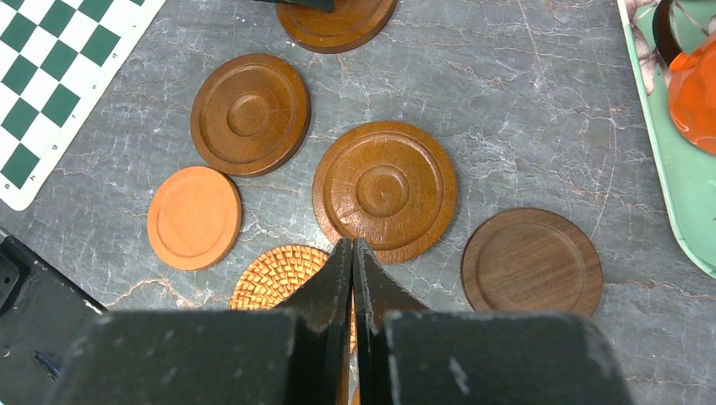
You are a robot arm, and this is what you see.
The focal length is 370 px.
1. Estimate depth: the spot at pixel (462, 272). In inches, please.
approx. 10.1 in
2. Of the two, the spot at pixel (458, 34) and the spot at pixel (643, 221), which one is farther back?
the spot at pixel (458, 34)
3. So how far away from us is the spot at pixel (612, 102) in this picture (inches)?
approx. 10.2 in
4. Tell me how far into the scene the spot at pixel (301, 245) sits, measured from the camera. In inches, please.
approx. 11.5 in
